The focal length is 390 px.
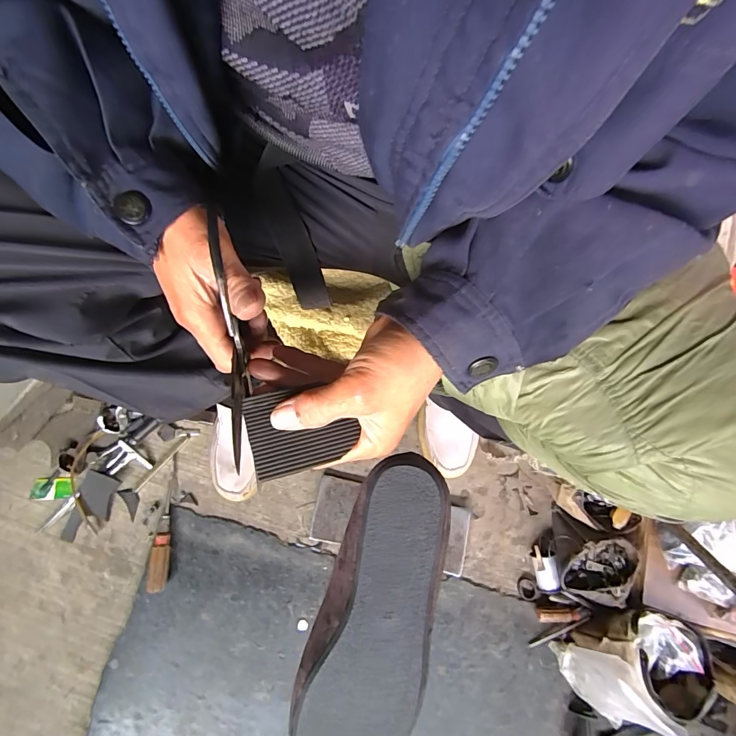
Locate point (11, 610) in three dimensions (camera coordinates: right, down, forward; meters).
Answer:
(-0.529, 0.359, 0.582)

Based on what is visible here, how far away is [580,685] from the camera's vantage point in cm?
54.0

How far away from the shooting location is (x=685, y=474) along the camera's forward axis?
23.9 cm

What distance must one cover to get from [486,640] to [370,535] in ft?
1.433

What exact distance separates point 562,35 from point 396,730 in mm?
375

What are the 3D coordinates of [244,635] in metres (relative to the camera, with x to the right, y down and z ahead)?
(-0.178, 0.387, 0.568)

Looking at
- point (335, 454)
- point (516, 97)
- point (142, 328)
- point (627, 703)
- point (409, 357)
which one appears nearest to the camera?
point (516, 97)

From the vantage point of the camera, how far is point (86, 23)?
0.230 meters

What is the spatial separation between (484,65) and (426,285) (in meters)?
0.132

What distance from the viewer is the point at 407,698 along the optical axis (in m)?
0.265

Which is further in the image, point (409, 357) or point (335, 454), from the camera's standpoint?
point (335, 454)

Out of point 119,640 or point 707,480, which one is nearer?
point 707,480

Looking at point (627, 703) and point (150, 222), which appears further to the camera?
point (627, 703)

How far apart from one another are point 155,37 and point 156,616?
0.692 m

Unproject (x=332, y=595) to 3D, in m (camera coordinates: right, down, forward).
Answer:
(-0.027, 0.173, 0.298)

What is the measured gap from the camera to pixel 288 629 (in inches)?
22.94

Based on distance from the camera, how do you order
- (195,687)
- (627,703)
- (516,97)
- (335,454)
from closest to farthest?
(516,97)
(335,454)
(627,703)
(195,687)

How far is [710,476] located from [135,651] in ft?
2.373

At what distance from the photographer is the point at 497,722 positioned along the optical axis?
0.526m

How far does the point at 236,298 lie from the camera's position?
0.794 feet

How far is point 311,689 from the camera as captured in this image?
10.66 inches

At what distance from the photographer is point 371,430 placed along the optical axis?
9.98 inches

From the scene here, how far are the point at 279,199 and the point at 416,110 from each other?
208 mm
